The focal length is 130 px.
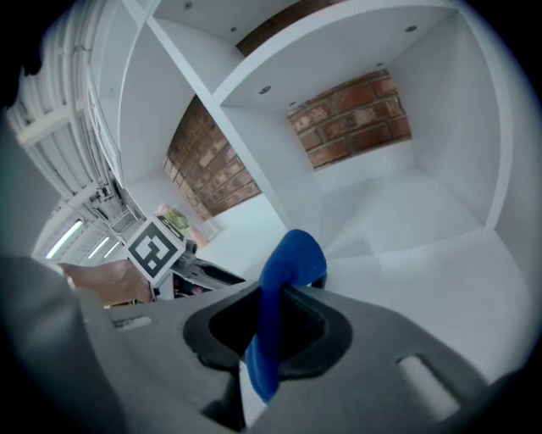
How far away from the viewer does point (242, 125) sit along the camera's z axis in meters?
0.120

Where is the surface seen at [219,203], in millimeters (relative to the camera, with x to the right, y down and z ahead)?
(-296, -68, 697)

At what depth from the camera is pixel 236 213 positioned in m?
0.565

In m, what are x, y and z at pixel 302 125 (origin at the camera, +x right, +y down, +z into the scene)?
(0.092, -0.268, 0.331)

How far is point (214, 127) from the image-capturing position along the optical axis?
1.407 ft

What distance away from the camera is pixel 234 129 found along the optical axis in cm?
10.9

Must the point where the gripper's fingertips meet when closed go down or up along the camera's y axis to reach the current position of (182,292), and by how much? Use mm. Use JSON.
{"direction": "down", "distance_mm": 55}

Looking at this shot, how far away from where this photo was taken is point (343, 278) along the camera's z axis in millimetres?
143

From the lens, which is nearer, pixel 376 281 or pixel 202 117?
pixel 376 281

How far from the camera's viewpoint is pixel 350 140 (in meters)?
0.308

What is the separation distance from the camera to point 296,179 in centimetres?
20.2

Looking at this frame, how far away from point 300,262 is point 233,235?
449 millimetres

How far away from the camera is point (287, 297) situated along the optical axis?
8.5cm

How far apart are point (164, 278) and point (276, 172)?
19.0 centimetres

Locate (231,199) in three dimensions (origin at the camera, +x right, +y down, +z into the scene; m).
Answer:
(-0.207, -0.079, 0.640)

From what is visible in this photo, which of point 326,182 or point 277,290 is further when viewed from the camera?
point 326,182

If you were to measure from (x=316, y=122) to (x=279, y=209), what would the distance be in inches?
13.06

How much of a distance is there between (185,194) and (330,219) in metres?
0.911

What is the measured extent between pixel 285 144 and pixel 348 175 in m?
0.196

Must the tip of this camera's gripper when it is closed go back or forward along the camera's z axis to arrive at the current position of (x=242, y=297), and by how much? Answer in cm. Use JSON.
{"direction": "back", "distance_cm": 3.2}

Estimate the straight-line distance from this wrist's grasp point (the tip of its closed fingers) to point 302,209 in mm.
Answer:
116

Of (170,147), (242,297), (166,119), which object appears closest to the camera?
(242,297)

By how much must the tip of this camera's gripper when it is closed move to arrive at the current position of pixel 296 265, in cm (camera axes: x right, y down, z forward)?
(2.9, -0.8, 0.2)

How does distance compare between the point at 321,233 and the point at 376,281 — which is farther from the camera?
the point at 321,233

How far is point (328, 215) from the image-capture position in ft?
0.840

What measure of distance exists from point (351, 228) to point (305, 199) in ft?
0.305

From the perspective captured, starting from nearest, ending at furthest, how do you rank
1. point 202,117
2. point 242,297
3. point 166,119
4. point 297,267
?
point 242,297, point 297,267, point 166,119, point 202,117
